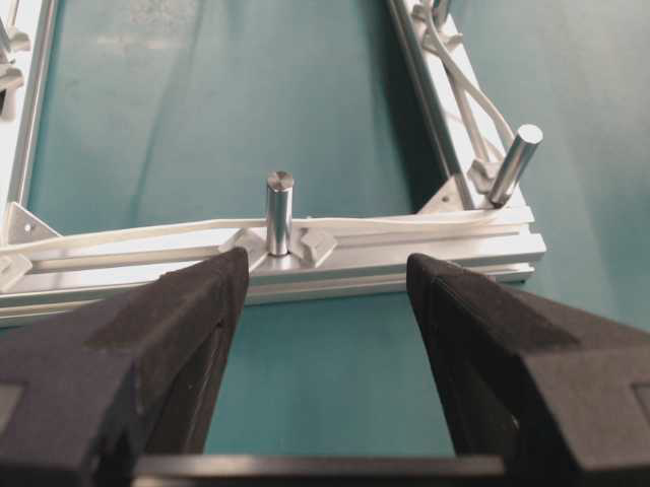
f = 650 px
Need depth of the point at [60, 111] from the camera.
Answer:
412 mm.
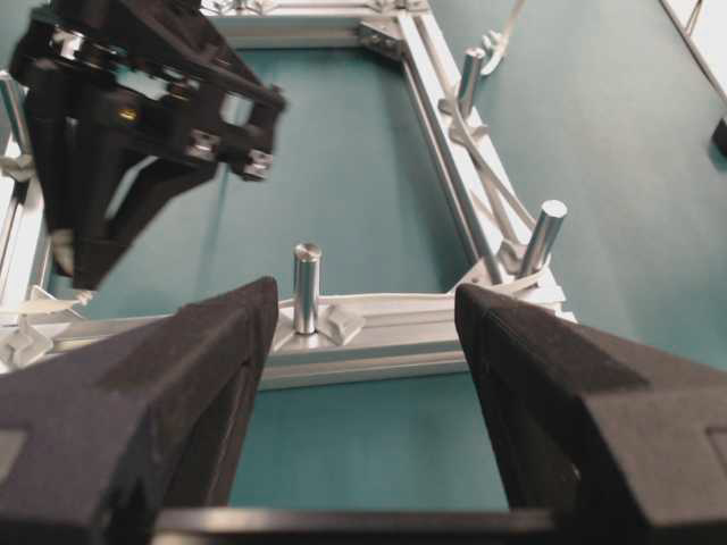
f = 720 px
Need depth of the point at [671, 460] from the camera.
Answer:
87 mm.
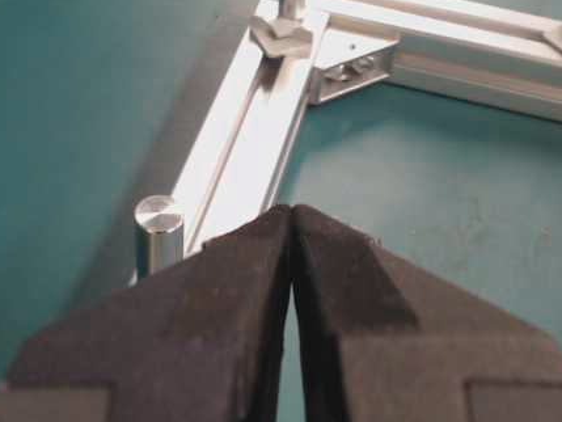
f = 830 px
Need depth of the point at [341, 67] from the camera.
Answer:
350 mm.
